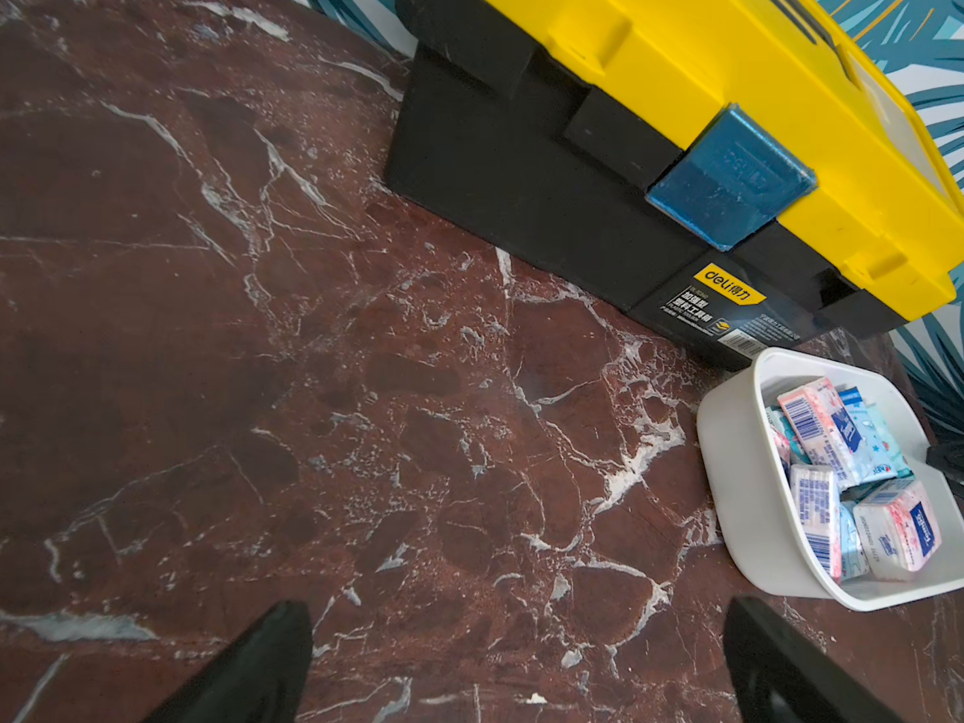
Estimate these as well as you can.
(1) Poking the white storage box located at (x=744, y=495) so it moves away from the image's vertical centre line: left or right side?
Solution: left
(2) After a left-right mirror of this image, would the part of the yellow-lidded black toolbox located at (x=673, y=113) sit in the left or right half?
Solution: left
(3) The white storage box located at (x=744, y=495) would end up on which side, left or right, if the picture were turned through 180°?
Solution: left
